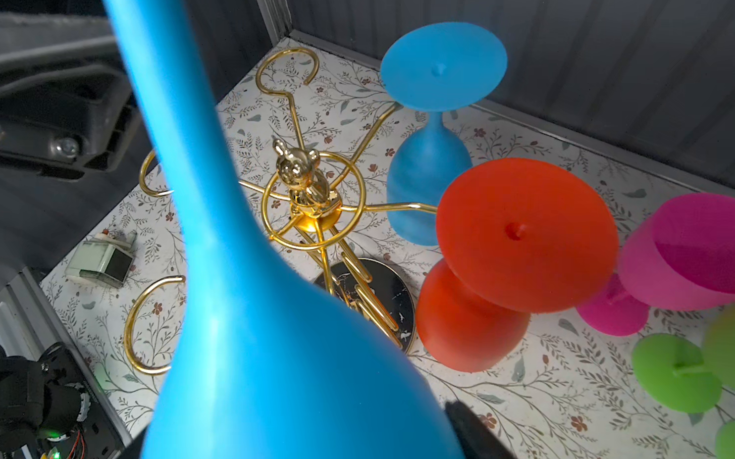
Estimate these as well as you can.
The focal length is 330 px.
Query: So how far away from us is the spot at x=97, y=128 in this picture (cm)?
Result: 10.1
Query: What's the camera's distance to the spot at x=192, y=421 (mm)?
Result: 45
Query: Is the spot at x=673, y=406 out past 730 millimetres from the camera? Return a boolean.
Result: False
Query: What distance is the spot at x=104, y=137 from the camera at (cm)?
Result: 10.3
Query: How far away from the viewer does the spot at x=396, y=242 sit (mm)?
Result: 509
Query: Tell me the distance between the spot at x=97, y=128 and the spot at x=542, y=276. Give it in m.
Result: 0.184
